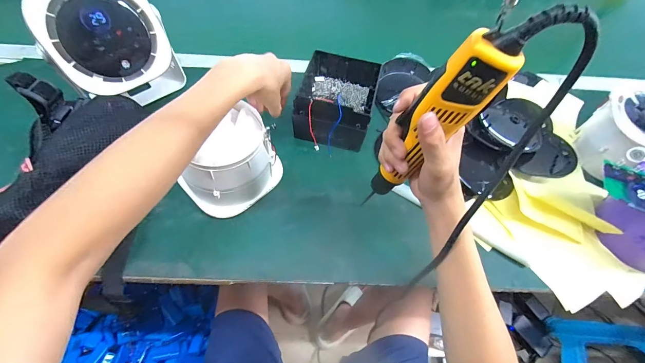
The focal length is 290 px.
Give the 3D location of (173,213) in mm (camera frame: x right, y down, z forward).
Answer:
(-211, 45, 412)

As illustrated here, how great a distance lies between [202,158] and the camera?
0.362 metres

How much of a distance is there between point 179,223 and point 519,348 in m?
1.224

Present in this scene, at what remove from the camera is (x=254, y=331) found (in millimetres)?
548

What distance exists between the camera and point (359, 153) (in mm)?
475

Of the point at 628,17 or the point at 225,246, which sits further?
the point at 628,17

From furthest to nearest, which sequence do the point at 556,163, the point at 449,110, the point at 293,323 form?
the point at 293,323, the point at 556,163, the point at 449,110

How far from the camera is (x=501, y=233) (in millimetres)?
424

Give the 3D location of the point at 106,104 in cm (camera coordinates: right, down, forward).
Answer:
(-30.9, -11.0, 41.8)

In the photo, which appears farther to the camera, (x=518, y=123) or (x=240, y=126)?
(x=518, y=123)

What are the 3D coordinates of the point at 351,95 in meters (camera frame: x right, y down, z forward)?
(0.050, -0.151, 0.514)

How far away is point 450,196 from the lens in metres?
0.291

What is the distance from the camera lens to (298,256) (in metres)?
0.397

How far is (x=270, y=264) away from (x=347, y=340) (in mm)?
742

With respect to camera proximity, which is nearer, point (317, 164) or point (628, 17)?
point (317, 164)

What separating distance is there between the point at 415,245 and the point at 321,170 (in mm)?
179

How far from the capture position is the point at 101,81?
1.378 ft

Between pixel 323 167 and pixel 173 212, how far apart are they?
0.228 metres

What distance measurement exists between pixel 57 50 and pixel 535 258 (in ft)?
2.299

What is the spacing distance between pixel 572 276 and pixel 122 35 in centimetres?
70.5

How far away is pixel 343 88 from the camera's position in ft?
1.704

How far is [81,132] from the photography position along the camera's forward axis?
389 millimetres

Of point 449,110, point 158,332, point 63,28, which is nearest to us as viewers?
point 449,110
